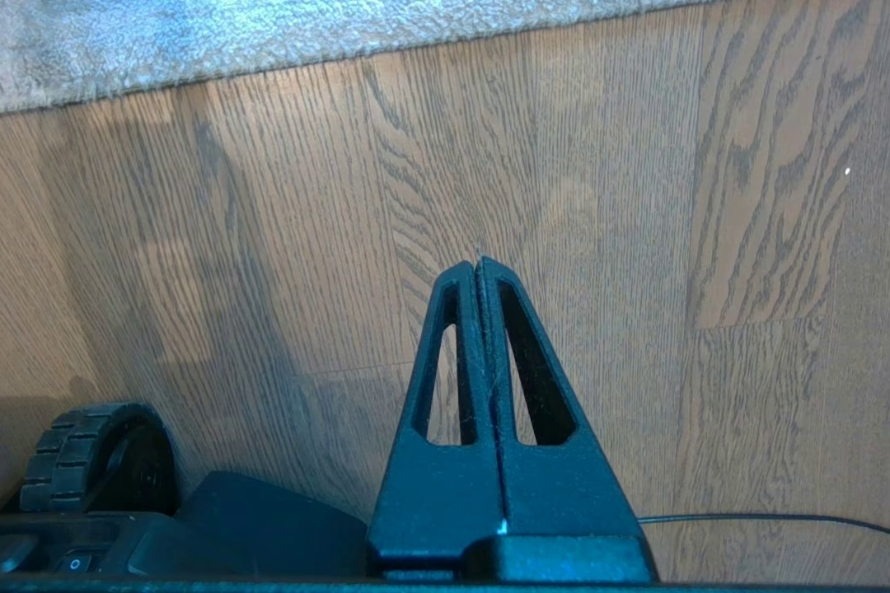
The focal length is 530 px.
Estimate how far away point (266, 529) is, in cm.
48.5
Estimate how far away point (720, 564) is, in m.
0.598
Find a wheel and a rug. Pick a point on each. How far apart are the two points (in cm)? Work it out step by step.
Wheel: pixel (103, 459), depth ≈ 44.3 cm
Rug: pixel (4, 54), depth ≈ 39.1 cm
Difference across the image ≈ 31.9 cm
Depth difference = 44.3 − 39.1 = 5.2 cm
Total distance = √(difference across the image² + depth difference²) = √(31.9² + 5.2²) = 32.3 cm
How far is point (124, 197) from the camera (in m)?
0.446
